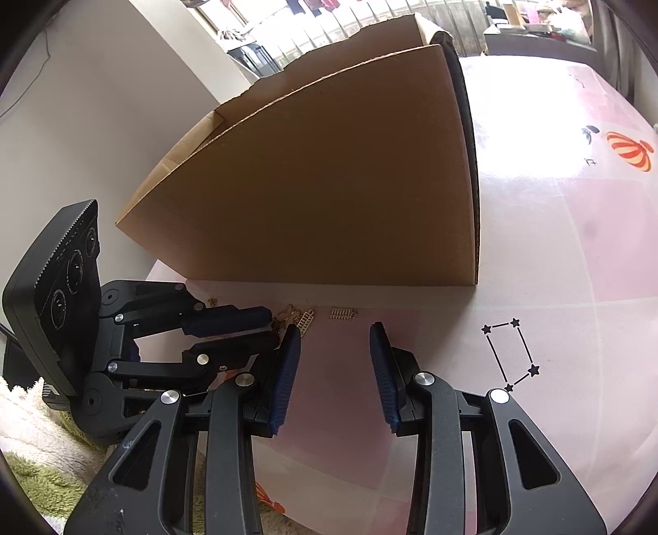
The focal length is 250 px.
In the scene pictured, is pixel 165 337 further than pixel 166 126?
No

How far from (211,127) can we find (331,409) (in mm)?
351

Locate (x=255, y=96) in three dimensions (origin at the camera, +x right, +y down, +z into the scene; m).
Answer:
(-0.098, -0.226, 0.251)

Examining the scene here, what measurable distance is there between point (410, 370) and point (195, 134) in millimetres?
346

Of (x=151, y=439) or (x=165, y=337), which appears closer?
(x=151, y=439)

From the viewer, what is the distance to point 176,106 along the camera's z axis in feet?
2.514

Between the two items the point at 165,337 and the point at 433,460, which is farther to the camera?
the point at 165,337

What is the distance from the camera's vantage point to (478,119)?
0.587 ft

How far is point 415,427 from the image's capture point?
6.3cm

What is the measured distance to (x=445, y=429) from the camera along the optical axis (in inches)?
2.10

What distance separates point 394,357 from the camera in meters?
0.092

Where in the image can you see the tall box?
[329, 185]

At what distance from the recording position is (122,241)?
3.321ft

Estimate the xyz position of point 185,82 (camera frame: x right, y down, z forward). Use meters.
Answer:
(-0.594, -0.778, 0.661)

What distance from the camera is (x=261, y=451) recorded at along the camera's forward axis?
0.119m

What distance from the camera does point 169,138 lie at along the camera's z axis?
3.082 ft

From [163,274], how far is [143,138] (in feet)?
4.052

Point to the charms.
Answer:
(288, 315)

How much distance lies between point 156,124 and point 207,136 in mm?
1067
